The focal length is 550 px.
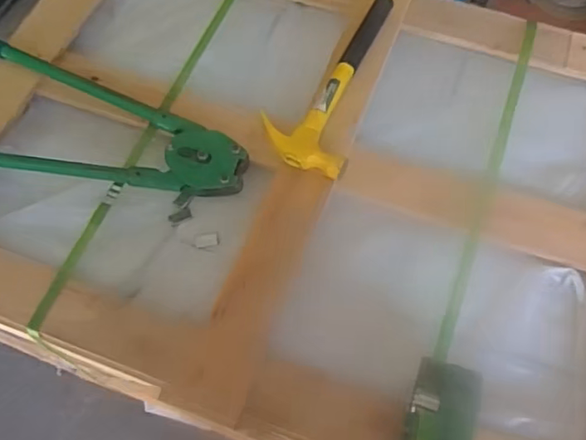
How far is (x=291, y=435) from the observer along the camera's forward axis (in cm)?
66.6

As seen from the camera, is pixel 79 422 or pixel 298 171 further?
pixel 79 422

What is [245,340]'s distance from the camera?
681mm

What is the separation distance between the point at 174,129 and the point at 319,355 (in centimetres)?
37.3

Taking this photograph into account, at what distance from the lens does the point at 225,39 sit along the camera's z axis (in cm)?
87.6

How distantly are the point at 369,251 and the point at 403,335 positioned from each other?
4.70 inches

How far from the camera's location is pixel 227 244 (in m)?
0.773

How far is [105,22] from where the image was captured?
92.7 centimetres

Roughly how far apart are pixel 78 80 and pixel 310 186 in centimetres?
39.1

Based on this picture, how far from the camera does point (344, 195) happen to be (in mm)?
748

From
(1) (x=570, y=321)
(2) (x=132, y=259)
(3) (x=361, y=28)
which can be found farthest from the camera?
(3) (x=361, y=28)

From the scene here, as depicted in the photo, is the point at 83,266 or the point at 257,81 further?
the point at 257,81

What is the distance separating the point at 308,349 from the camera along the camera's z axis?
2.274ft

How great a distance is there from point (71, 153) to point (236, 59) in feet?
0.932

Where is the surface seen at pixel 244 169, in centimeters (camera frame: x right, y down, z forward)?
(-6.6, -6.8, 75.6)

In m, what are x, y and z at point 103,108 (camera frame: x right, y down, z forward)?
(-0.276, -0.162, 0.816)

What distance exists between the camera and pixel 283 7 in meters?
0.907

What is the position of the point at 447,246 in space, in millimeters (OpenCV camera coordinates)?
(206, 35, 720)

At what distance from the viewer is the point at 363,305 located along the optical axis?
71.3 centimetres

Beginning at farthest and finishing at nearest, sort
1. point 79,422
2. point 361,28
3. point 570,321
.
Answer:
point 79,422 > point 361,28 > point 570,321

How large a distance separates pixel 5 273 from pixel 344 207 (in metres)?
0.488

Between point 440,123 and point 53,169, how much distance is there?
59.3 cm
